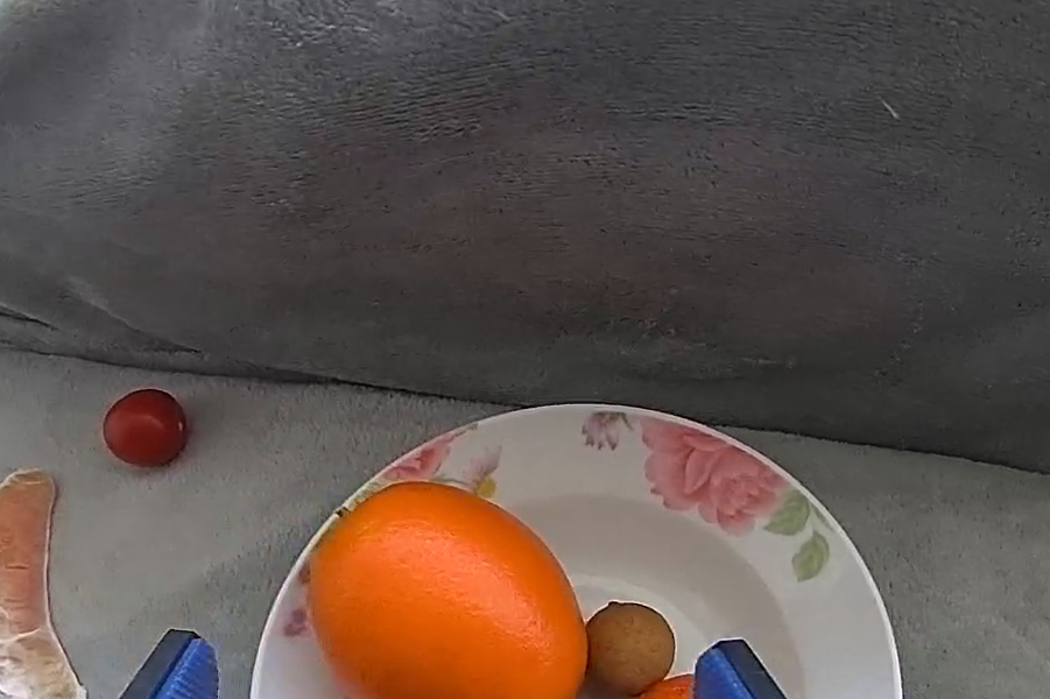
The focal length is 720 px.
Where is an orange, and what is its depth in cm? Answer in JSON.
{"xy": [448, 626], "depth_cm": 15.8}
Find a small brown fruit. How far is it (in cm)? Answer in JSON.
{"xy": [629, 636], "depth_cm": 18.3}
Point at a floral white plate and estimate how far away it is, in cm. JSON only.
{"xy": [655, 510], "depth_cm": 21.4}
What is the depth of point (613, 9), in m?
0.126
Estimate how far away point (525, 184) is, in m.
0.176
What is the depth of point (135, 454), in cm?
26.1
